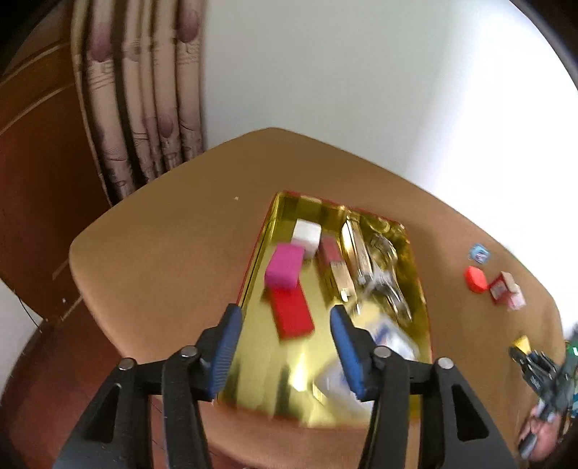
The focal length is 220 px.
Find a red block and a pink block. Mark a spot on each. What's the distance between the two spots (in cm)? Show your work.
Red block: at (292, 315), depth ≈ 20.5 cm
Pink block: at (281, 274), depth ≈ 21.7 cm
Gap in the image plane ≈ 3.9 cm
Depth gap = 21.7 − 20.5 = 1.2 cm
Distance = √(gap in the image plane² + depth gap²) = √(3.9² + 1.2²) = 4.1 cm
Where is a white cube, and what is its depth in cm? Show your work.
Pixel: (307, 232)
Edges: (292, 235), (319, 242)
Size in the image = √((319 − 292)² + (242 − 235)²) = 28 px
Real size ≈ 3.1 cm
Depth = focal length × real size / size in the image = 220 × 3.1 / 28 = 24.4 cm
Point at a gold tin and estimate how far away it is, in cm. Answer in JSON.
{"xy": [274, 373], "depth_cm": 18.5}
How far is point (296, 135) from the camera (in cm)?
56.8
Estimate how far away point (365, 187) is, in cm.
43.0
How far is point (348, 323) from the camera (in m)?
0.095
